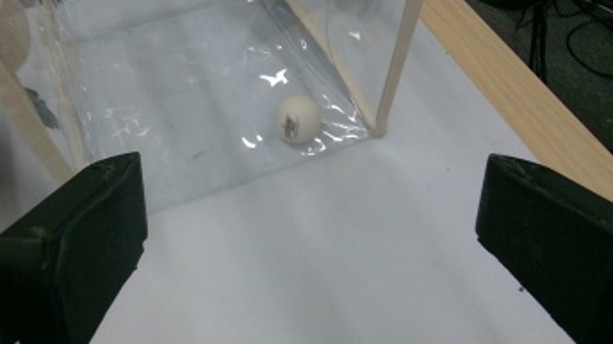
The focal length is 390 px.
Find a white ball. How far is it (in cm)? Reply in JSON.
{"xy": [300, 114], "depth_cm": 33.2}
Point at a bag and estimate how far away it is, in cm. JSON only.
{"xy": [202, 50], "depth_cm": 38.3}
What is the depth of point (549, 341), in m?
0.267
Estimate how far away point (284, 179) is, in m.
0.318
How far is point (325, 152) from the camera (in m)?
0.335
